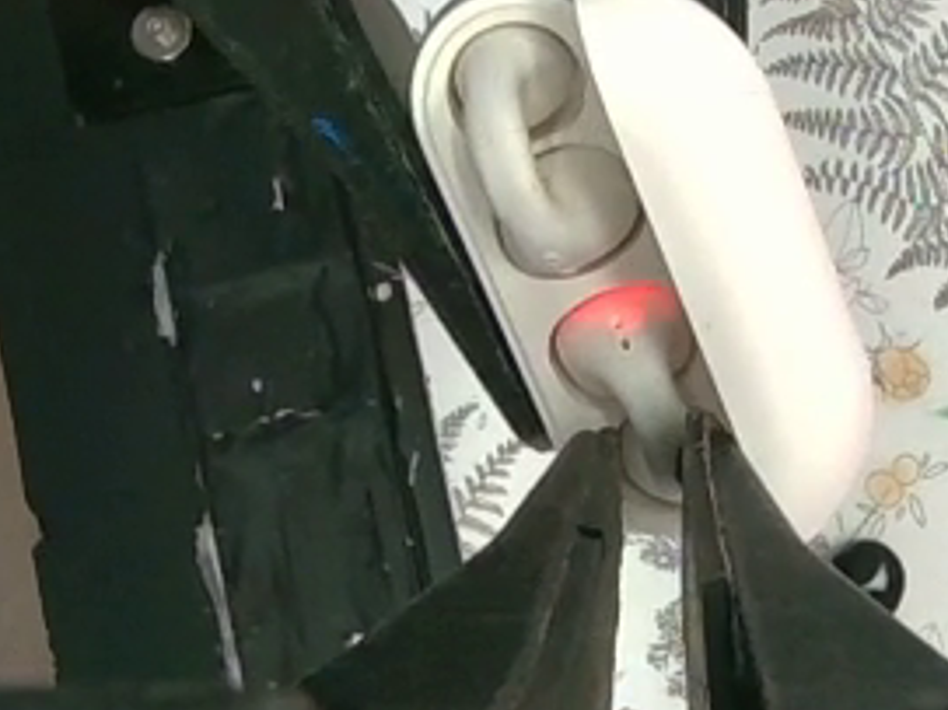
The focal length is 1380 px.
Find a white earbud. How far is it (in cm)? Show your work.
Location: (564, 204)
Opposite edges: (497, 28), (587, 267)
Size in pixels = √((587 − 497)² + (267 − 28)²) = 255 px
Real size ≈ 2.7 cm
Depth = focal length × real size / size in pixels = 1380 × 2.7 / 255 = 14.6 cm
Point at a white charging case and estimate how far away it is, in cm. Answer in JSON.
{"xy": [673, 99], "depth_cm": 12.9}
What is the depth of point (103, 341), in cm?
44.9
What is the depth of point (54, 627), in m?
0.43
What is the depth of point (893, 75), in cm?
47.5
